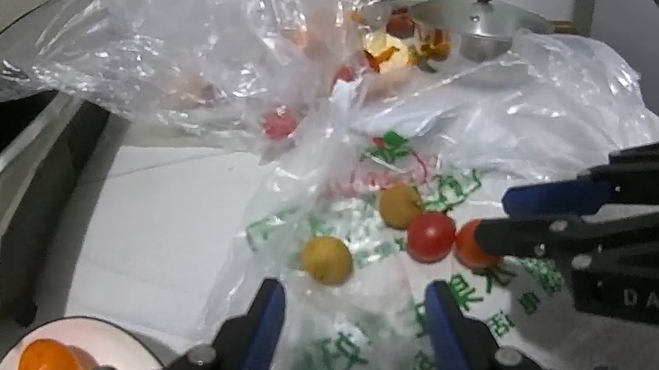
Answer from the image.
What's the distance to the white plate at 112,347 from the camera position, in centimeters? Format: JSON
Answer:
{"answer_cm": 13.9}
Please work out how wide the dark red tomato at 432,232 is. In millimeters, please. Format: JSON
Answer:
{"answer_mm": 26}
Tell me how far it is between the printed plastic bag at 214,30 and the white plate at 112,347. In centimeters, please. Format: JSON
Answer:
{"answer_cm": 23.0}
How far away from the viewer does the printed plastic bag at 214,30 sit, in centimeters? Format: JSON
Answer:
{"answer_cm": 23.7}
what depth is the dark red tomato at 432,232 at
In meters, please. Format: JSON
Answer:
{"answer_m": 0.186}
